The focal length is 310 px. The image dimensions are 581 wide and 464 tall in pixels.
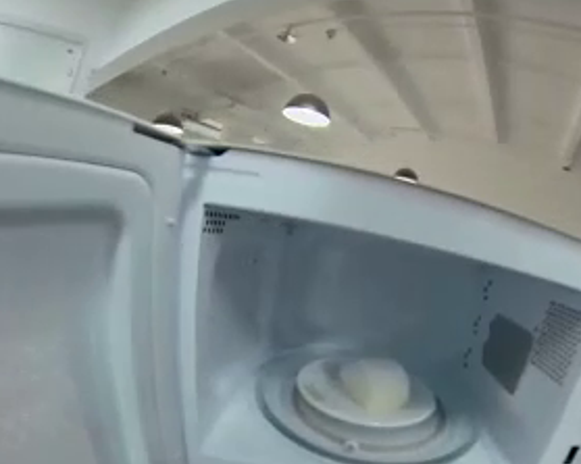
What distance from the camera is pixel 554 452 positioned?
14.7cm

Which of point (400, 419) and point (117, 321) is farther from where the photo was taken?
point (400, 419)

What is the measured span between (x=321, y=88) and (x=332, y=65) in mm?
560

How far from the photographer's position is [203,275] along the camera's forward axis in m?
0.210

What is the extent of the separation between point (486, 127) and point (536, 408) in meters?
5.182

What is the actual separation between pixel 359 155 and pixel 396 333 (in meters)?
5.097

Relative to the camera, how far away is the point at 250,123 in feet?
16.287

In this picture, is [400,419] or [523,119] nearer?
[400,419]

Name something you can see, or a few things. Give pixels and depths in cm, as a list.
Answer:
- white dish (338, 404): 27.1 cm

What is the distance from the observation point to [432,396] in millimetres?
286

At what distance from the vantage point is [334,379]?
12.53 inches

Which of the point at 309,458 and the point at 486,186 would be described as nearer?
the point at 309,458

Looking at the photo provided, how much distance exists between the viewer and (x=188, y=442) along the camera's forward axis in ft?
0.672

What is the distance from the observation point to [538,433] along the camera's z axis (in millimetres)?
167

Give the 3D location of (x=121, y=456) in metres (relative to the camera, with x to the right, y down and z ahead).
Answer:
(-0.110, 0.119, 0.157)

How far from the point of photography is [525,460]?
16.5 centimetres

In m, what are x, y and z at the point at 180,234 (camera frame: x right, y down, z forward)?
(-0.063, 0.000, 0.192)

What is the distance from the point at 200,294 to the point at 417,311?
0.313 metres
